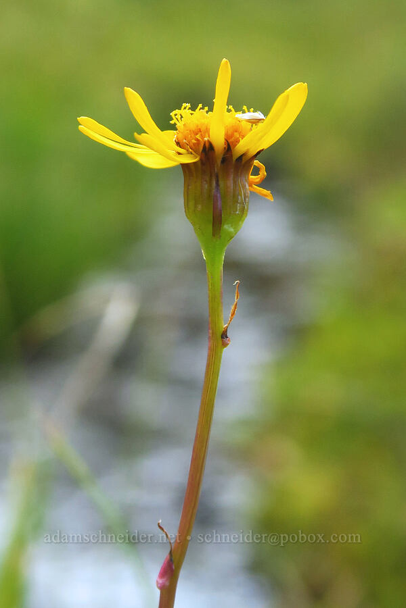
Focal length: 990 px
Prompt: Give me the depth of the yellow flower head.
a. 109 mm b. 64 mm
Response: a

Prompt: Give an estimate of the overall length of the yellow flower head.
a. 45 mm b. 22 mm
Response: b

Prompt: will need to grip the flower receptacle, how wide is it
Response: 7 mm.

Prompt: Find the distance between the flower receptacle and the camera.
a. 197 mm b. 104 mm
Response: b

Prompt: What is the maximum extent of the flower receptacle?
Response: 11 mm.

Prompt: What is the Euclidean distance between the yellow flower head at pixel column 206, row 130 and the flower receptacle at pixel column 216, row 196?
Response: 9 mm.

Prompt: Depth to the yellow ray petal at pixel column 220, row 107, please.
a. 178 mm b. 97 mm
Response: b

